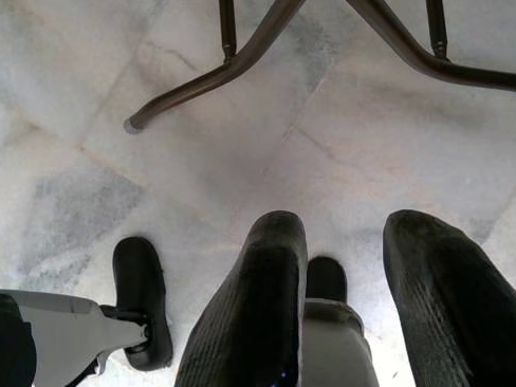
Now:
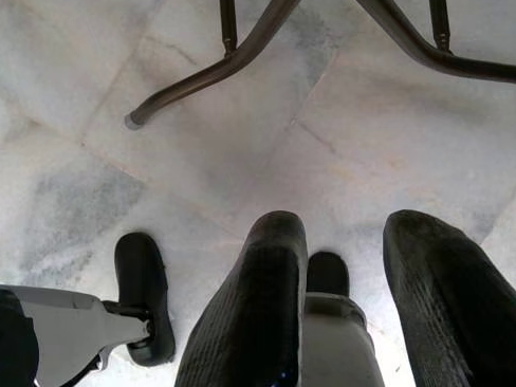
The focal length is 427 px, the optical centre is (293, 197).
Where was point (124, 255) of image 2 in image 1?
[122, 259]
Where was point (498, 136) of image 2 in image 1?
[495, 143]
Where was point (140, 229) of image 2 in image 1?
[138, 234]
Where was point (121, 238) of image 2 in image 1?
[119, 242]
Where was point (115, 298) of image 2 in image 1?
[113, 302]
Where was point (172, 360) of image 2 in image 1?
[170, 364]
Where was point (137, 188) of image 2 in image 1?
[136, 193]
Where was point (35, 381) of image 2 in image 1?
[32, 385]
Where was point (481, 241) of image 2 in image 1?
[480, 244]
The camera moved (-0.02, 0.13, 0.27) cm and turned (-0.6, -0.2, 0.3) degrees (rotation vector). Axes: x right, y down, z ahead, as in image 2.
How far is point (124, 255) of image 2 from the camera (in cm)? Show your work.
Match in image 1: (122, 259)
Lens distortion: small
Without the rotation = (122, 259) rotated by (0.6, 0.2, -0.3) degrees = (124, 255)
Shift in x = 124 - 124 = 0 px, too small to triangulate
Depth ≈ 63.5 cm
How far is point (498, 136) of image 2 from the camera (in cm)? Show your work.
Match in image 1: (495, 143)
Lens distortion: small
Without the rotation = (495, 143) rotated by (0.6, 0.2, -0.3) degrees = (497, 137)
Shift in x = 497 - 498 = -1 px, too small to triangulate
Depth ≈ 62.3 cm
